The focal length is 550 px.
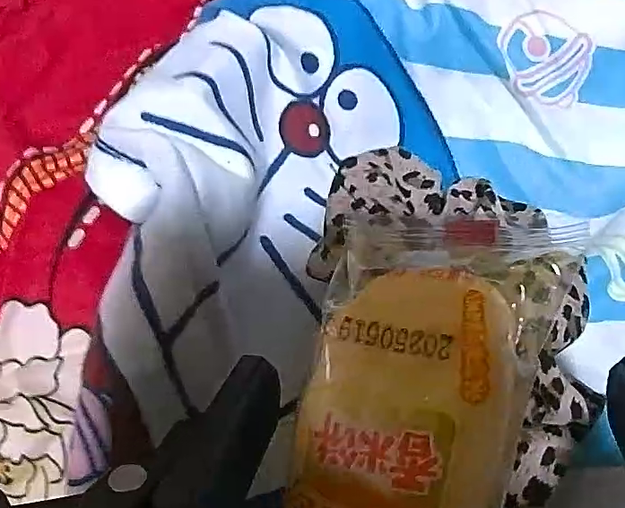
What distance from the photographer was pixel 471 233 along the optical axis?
0.12m

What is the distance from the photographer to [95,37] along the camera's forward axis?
233mm

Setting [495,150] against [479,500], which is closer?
[479,500]

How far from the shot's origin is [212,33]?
0.17 metres

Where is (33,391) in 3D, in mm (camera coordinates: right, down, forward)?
(-83, 39, 143)

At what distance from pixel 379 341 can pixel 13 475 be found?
0.12 meters

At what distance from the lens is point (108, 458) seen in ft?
0.34

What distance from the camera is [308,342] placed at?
0.15 metres

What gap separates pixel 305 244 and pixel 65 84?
0.438ft

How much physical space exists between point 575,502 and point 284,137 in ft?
0.46

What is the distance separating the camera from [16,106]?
0.689 ft

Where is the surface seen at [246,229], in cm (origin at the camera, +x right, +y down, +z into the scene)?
(-1.9, -0.7, 15.7)

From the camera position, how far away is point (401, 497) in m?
0.09

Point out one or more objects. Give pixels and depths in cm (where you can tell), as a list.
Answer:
- yellow rice-cracker packet (399, 465): 9.0 cm
- leopard-print scrunchie (455, 204)

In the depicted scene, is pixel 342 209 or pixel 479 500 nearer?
pixel 479 500

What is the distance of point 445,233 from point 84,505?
8.8cm

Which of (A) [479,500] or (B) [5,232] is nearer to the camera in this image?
(A) [479,500]

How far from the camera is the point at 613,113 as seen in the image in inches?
6.82
